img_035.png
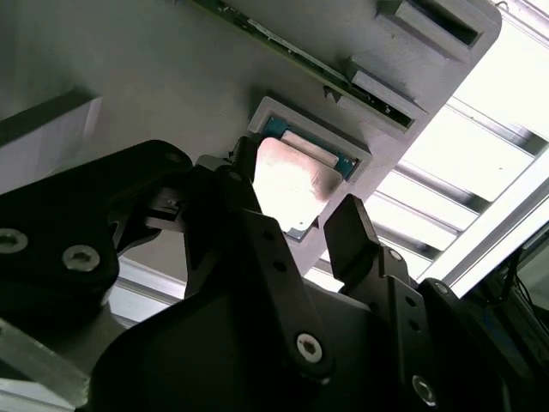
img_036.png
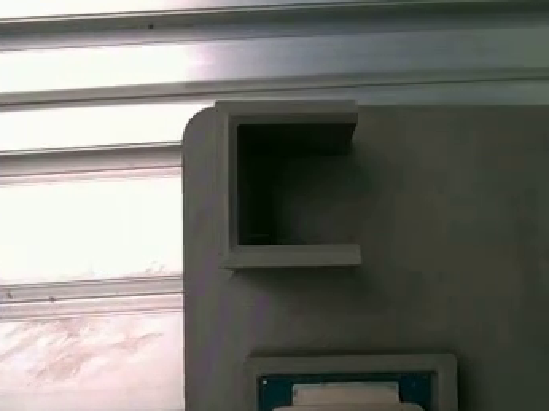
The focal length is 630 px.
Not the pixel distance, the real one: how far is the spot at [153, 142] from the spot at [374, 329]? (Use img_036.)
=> 86 mm.
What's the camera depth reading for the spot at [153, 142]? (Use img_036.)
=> 194 mm.
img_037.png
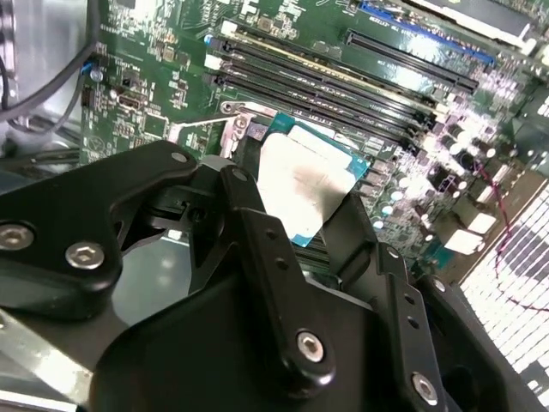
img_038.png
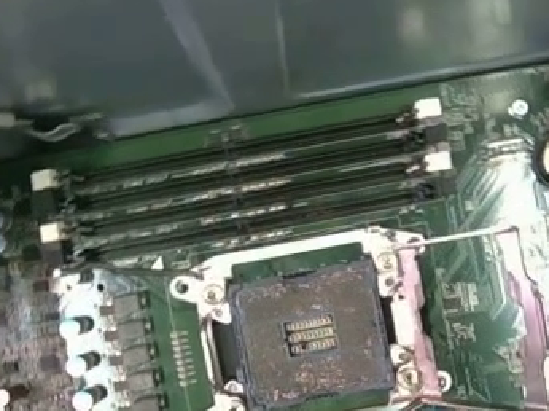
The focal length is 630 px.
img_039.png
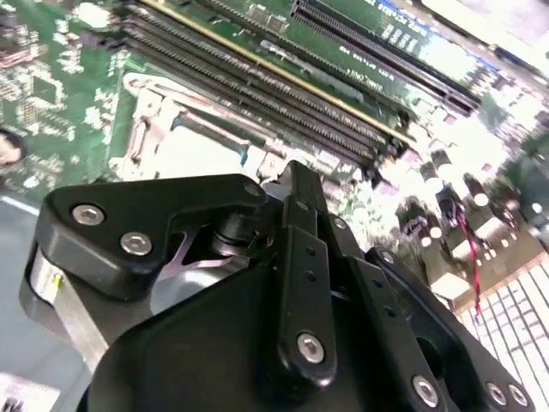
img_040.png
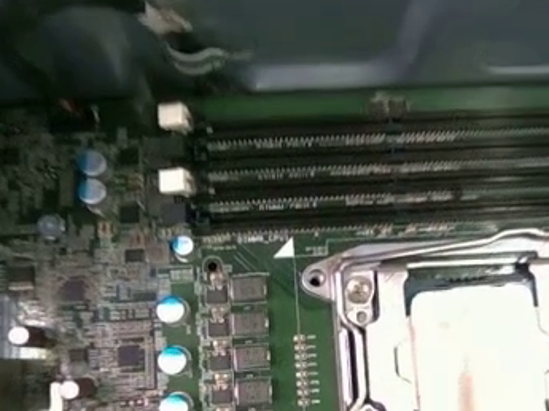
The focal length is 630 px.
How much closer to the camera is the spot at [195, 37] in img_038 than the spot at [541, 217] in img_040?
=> 28 mm.
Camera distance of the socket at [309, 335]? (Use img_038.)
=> 247 mm.
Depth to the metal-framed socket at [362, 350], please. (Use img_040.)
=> 189 mm.
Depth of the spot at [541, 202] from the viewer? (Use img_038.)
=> 249 mm.
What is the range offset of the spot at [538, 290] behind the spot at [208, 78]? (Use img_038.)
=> 34 mm.
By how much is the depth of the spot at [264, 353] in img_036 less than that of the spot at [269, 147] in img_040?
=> 29 mm.
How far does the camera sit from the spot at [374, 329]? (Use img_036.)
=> 178 mm.
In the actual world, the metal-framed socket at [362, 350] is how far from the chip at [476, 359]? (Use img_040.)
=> 35 mm.
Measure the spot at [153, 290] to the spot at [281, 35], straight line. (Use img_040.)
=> 86 mm.
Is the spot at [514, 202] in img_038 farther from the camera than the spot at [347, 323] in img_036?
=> Yes.
